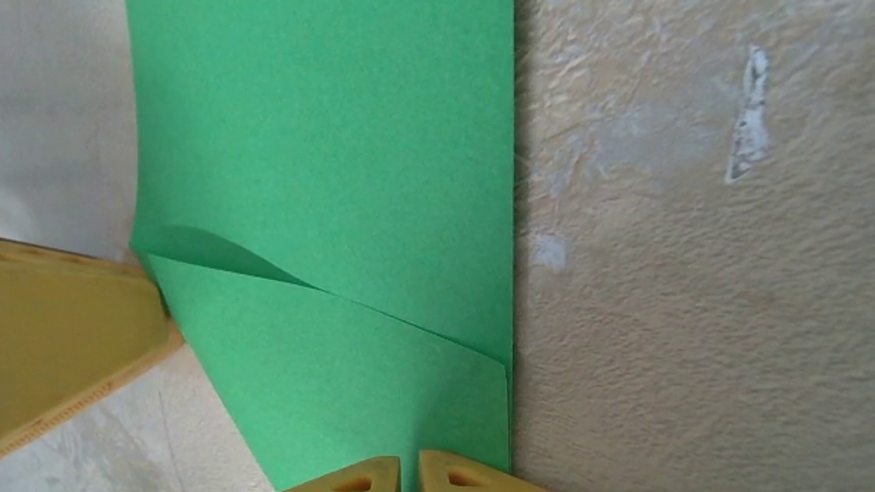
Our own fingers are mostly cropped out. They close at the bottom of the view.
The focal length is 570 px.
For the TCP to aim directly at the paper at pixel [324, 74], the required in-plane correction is 1.4 centimetres left and 6.1 centimetres up.
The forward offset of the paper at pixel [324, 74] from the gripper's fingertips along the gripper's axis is 2.3 centimetres.
